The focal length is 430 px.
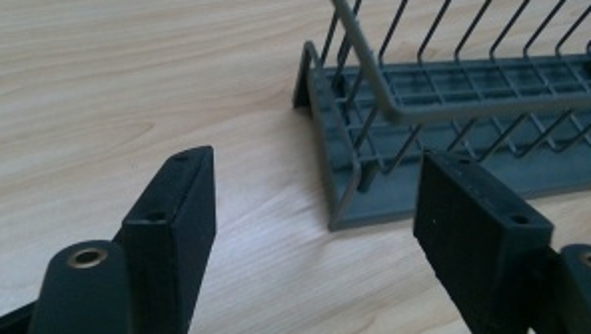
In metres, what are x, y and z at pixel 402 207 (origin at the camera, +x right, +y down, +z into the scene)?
(0.060, 0.022, 0.249)

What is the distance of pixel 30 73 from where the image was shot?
268mm

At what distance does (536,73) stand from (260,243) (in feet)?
0.74

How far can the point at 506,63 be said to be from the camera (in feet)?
0.99

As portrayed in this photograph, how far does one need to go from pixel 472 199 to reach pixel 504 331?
23 mm

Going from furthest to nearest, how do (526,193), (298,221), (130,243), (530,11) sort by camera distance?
(530,11), (526,193), (298,221), (130,243)

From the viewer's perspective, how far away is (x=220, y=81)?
295 mm

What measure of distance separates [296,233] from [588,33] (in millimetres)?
357

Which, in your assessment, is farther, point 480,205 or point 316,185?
point 316,185

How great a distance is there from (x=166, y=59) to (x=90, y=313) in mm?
266

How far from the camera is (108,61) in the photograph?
0.934 ft

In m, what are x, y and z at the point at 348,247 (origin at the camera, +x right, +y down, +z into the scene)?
(0.029, 0.045, 0.246)

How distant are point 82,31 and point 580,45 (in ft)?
1.37

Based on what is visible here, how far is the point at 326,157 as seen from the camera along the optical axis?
24.5 centimetres

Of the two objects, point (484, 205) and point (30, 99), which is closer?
point (484, 205)

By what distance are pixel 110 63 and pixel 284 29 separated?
13.2cm

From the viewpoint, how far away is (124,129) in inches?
10.21

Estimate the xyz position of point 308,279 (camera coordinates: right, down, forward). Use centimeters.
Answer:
(0.6, 5.9, 23.1)

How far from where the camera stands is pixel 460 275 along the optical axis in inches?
3.36

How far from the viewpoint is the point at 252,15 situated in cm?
33.8

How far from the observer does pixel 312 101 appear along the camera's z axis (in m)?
0.26

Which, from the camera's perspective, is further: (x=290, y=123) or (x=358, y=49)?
(x=290, y=123)

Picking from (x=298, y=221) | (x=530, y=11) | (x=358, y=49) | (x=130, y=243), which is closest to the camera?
(x=130, y=243)
